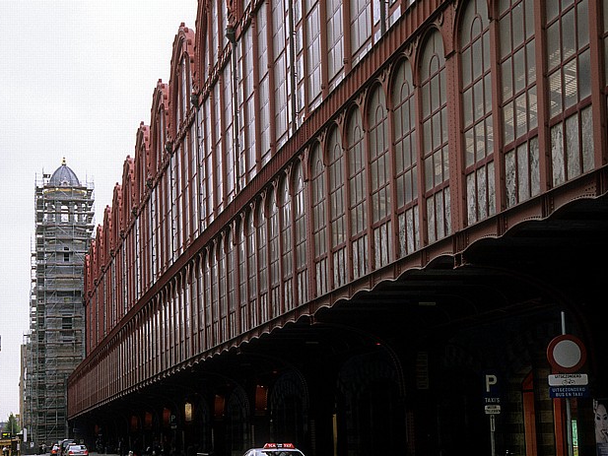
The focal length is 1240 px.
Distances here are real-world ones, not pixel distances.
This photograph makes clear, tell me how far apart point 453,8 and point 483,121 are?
2799 mm

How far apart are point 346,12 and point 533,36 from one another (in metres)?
13.2

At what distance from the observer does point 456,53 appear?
23.4 m

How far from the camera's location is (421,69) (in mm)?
25840

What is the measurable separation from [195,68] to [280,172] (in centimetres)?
2339

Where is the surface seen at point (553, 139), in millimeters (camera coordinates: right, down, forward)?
(3819, -1359, 18937)

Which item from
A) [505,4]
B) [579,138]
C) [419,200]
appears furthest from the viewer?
[419,200]

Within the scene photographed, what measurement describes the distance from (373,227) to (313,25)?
32.2 feet

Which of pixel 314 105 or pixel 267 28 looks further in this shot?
pixel 267 28

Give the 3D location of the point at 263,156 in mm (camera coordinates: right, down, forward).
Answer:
(-1428, -2542, 43763)

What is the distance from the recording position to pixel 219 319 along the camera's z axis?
49968 millimetres

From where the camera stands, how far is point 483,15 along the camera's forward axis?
72.9 ft

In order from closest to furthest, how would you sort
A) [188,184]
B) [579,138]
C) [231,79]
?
[579,138] < [231,79] < [188,184]

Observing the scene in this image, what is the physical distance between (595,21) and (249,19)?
30.2 m

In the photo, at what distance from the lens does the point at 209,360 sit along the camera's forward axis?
50722 millimetres

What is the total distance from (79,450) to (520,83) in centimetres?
6152

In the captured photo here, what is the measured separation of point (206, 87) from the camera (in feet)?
189

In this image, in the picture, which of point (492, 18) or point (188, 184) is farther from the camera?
point (188, 184)

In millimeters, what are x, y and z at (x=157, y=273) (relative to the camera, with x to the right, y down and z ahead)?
(-8642, 2668, 72950)

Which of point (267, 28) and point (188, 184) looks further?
point (188, 184)

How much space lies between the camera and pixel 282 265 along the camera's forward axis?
39038 millimetres

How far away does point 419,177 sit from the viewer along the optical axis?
2529cm

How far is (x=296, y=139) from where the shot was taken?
123 feet
